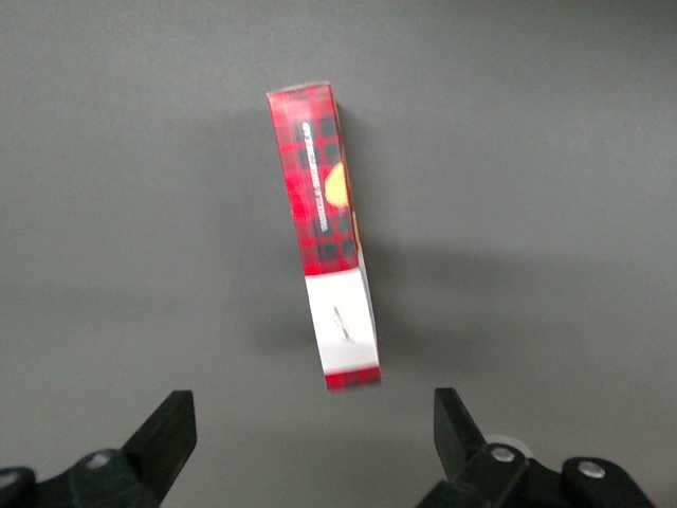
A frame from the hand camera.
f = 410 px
<question>I'd like to know which is nearer the camera: the red cookie box at (331,239) or pixel (40,29).</question>
<answer>the red cookie box at (331,239)</answer>
<question>Report the depth value at pixel (340,228).</question>
<answer>0.278 m</answer>
<question>How far is it from pixel (564,440) over to the red cookie box at (331,239)?</question>
<answer>0.337 m</answer>
<question>Could you work out the distance between pixel (510,80) and pixel (316,273)?</question>
<answer>0.232 m</answer>
<question>In terms of distance to the camera, which is greater: pixel (316,273) or pixel (86,400)?</question>
<answer>pixel (86,400)</answer>
<question>Determine the distance from pixel (545,376) to pixel (40,29).</question>
<answer>0.546 m</answer>
